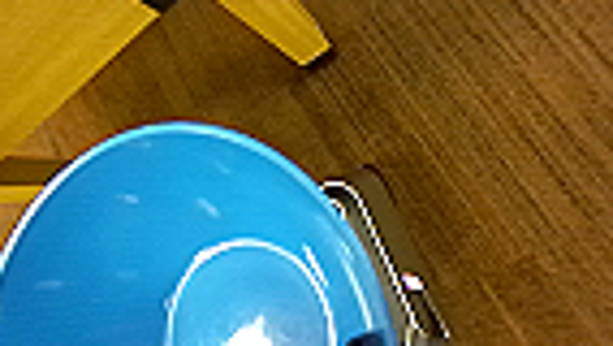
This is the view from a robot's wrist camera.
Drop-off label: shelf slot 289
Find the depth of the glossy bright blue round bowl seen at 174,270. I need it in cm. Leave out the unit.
21.5

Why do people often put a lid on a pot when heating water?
A lid traps heat and steam, so the water boils sooner.

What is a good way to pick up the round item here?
Grip it gently by the rim and keep it level, since its glossy surface could be slippery.

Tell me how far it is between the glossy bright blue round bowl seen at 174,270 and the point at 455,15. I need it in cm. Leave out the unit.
81.1

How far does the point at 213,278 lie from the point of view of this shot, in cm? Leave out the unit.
21.6

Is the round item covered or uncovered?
Uncovered

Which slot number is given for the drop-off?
The drop-off is shelf slot 289.

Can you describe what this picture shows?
A shiny blue round dish or bowl fills the lower left, with yellowish wooden pieces at the upper left, a metal-edged item partly hidden behind the dish, and a brown wood-grain surface underneath.

